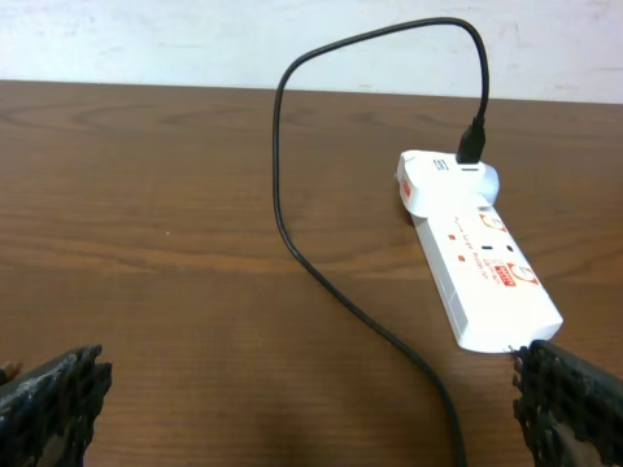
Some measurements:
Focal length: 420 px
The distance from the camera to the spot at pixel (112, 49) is 525 mm.
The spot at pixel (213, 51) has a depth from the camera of 531 mm.
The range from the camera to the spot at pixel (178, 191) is 370 mm.
